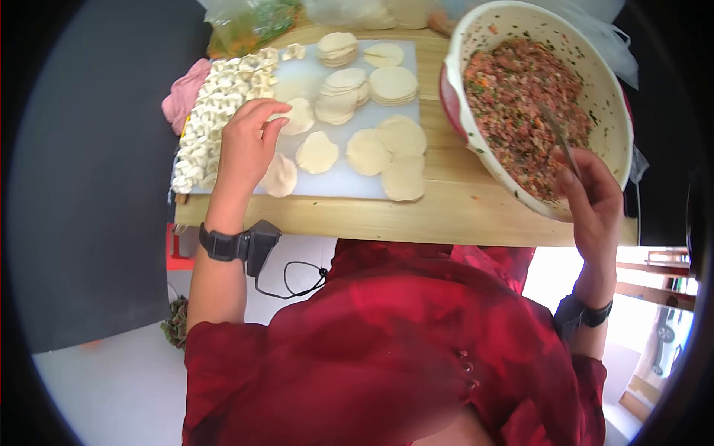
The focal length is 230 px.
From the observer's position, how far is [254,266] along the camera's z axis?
273mm

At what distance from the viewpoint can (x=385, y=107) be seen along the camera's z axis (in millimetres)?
312

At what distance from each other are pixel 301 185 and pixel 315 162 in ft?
0.126

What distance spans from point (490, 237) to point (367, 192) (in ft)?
0.643

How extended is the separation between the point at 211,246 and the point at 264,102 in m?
0.184

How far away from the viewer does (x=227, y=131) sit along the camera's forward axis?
21.6 centimetres

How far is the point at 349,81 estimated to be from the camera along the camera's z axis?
0.295 m

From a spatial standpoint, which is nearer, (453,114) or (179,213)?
(453,114)

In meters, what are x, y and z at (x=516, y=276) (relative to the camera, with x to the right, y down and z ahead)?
(0.385, 0.129, 0.440)

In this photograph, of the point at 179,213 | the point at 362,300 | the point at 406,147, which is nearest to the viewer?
the point at 362,300

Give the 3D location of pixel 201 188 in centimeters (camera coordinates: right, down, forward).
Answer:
(-27.6, -6.1, 33.9)

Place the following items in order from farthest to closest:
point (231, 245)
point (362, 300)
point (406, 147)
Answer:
point (406, 147)
point (231, 245)
point (362, 300)

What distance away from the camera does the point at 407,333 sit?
0.183m

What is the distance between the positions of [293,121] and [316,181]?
10.9 cm

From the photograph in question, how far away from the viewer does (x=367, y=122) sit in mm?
314

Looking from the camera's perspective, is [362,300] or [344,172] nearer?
[362,300]

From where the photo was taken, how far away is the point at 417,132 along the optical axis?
0.304 m

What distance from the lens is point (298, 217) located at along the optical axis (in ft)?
1.129

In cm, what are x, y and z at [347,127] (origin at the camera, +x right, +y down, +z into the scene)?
(-1.2, -14.0, 31.7)

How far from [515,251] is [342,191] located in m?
0.445

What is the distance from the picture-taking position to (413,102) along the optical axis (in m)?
0.308

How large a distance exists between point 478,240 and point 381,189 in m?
0.164
